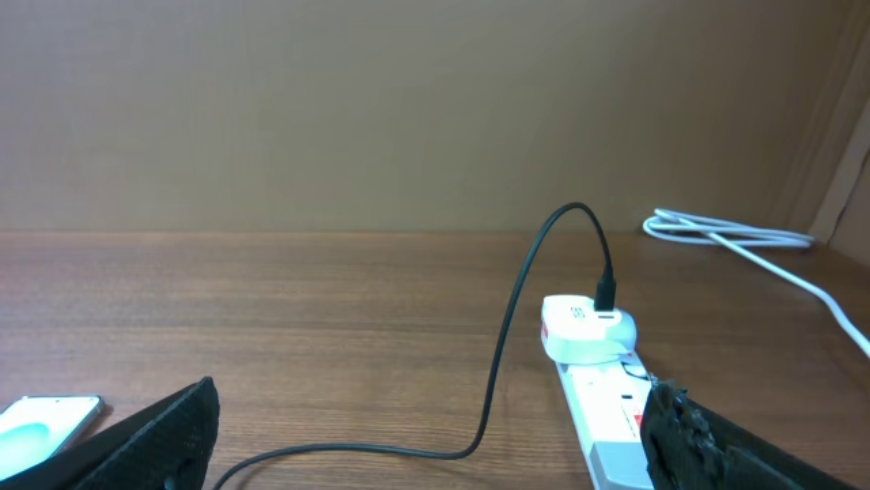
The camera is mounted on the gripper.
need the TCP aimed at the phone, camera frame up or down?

down

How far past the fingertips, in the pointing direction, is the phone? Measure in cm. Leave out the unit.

15.7

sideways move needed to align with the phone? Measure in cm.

left by 27.7

